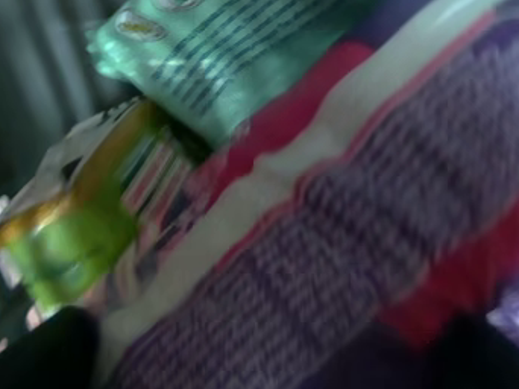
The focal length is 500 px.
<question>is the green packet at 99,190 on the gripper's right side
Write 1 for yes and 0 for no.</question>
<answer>0</answer>
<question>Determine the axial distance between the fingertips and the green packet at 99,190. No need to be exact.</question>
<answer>About 0.04m</answer>
